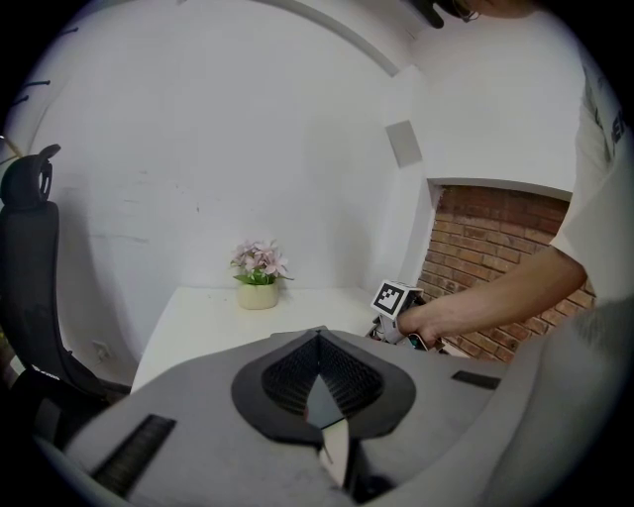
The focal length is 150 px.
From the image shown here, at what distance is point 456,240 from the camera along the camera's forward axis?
0.644 metres

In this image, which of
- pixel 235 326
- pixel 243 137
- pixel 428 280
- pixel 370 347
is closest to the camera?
pixel 370 347

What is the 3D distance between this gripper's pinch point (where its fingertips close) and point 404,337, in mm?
220

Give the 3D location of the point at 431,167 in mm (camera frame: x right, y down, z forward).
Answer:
(611, -467, 630)

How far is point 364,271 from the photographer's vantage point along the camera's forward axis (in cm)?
81.3

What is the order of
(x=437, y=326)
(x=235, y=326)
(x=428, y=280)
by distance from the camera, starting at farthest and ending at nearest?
(x=428, y=280)
(x=235, y=326)
(x=437, y=326)

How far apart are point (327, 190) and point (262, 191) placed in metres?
0.262

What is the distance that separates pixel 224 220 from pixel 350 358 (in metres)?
0.518

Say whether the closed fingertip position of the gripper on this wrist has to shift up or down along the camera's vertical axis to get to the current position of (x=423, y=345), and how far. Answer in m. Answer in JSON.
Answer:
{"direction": "down", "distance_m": 0.109}

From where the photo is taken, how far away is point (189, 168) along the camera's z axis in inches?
13.46

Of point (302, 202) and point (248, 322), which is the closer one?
point (248, 322)

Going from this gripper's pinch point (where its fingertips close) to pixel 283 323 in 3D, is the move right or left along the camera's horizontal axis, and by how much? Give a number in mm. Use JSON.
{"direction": "left", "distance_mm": 107}

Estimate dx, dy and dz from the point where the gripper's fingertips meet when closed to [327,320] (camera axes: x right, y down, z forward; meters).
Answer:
(0.020, 0.161, 0.344)

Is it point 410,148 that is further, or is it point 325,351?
point 410,148

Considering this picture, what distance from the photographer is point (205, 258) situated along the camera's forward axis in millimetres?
432

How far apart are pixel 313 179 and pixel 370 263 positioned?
1.796ft

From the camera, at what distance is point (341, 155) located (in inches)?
22.72

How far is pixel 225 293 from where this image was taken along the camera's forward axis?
1.494ft

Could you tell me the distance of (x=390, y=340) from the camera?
240 mm

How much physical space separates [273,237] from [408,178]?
779 mm

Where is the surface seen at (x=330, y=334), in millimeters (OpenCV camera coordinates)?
(8, 58, 99)

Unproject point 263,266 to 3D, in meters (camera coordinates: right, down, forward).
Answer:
(-0.154, 0.037, 0.397)

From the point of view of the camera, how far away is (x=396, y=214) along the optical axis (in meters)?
0.769

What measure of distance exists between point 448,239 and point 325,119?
2.852 ft

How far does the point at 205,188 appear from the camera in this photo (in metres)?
0.383

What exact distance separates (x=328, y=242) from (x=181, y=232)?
55.4 centimetres
